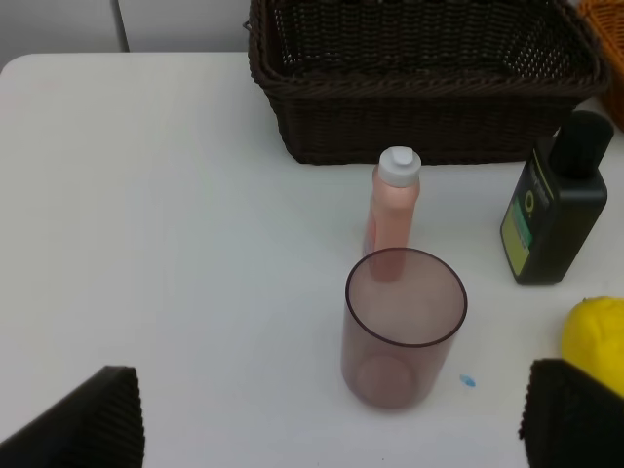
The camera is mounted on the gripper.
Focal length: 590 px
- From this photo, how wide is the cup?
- ~65mm.
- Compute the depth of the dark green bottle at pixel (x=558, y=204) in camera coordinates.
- ~394mm.
